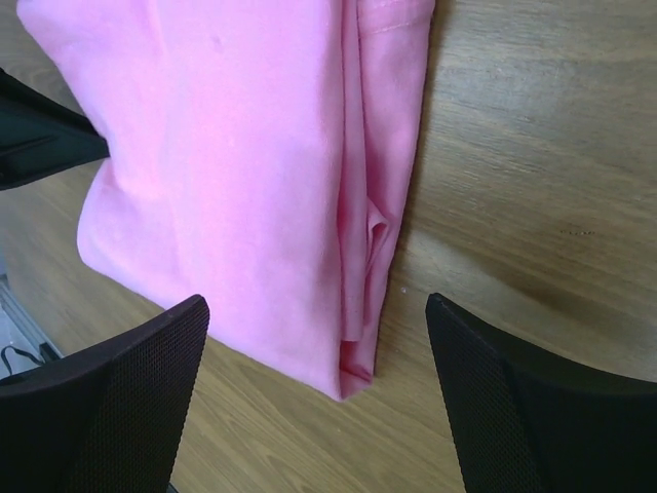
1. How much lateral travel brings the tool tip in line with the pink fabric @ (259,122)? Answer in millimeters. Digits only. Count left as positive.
25
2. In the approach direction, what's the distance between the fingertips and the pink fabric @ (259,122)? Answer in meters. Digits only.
0.075
